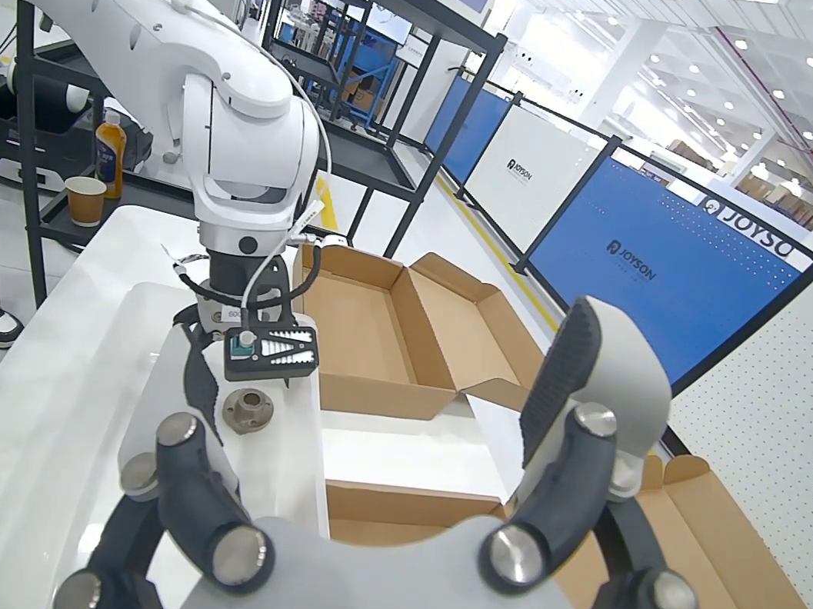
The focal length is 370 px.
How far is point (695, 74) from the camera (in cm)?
469.1
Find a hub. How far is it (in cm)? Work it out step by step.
Position in the image: (246, 410)
Opposite edges: (230, 393), (264, 427)
Size in the image = sqrt((264 - 230)**2 + (427 - 393)**2) = 48 px
Actual size ~ 5.1 cm
Distance = focal length * actual size / size in the image = 370 * 5.1 / 48 = 39.3 cm
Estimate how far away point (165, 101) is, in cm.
27.8
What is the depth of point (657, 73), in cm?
474.0
